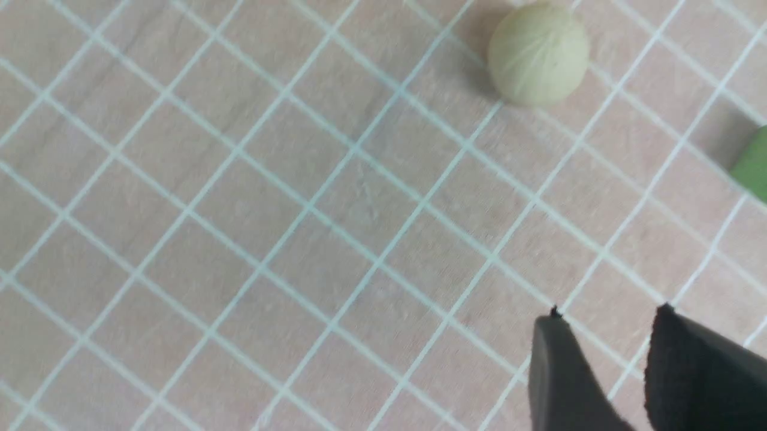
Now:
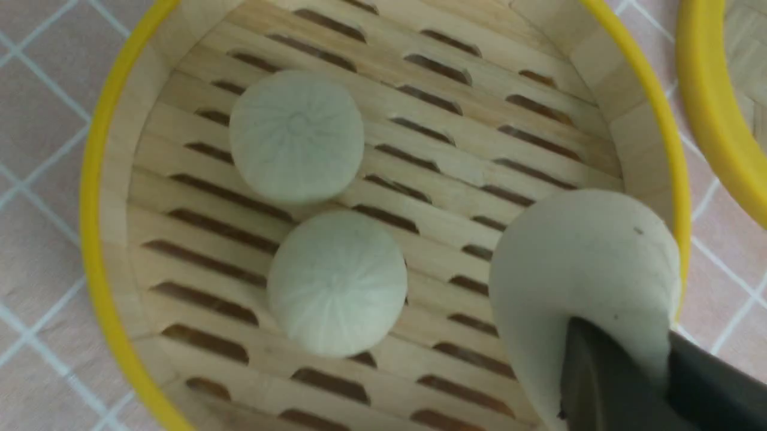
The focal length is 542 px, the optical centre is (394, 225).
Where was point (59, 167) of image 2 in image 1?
out of view
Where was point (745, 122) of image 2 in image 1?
out of view
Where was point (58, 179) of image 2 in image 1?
out of view
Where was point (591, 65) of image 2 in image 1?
out of view
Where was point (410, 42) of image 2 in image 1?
out of view
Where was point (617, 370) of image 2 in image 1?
on the gripper
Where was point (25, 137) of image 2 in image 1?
out of view
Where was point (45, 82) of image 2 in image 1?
out of view
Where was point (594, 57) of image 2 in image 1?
out of view
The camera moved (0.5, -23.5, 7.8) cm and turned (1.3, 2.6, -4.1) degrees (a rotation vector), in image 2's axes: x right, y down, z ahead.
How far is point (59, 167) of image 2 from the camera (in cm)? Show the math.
Same point in image 1: out of view, so can't triangulate
Estimated depth ≈ 23.9 cm
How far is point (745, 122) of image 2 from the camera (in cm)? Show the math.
Same point in image 1: out of view, so can't triangulate
Estimated depth ≈ 27.6 cm
